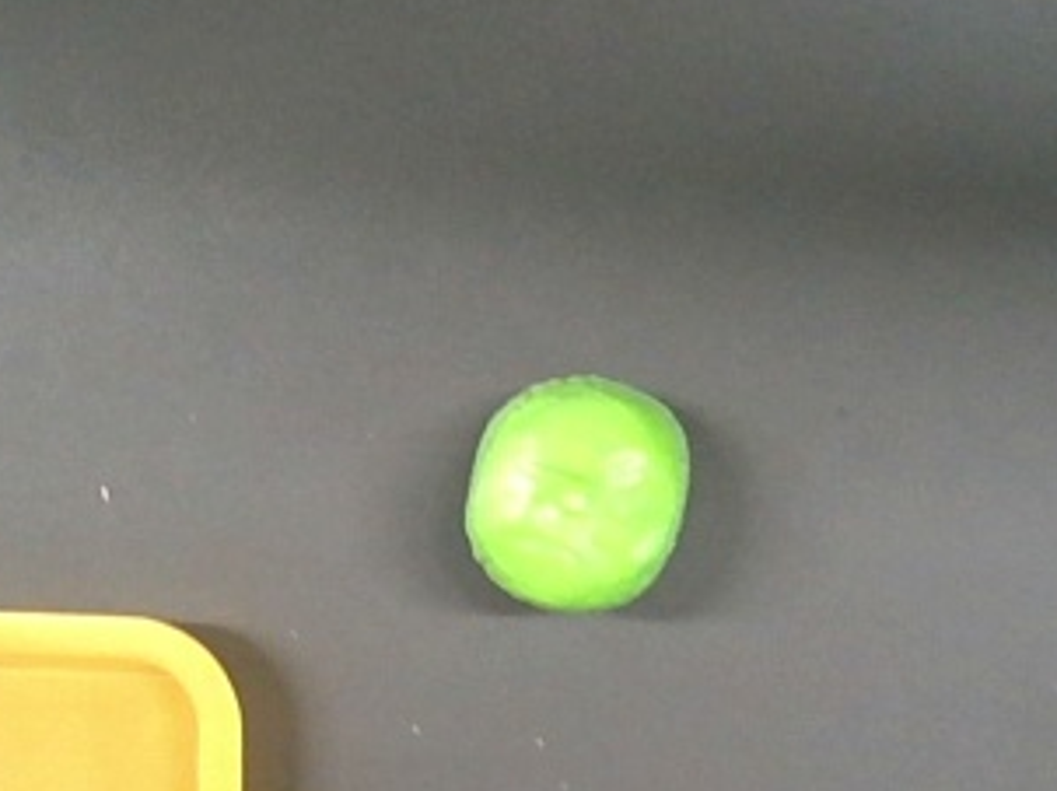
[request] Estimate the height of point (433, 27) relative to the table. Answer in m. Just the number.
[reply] 0.000
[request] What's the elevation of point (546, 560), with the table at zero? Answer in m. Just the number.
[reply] 0.068
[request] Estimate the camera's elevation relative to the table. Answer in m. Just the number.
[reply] 0.455
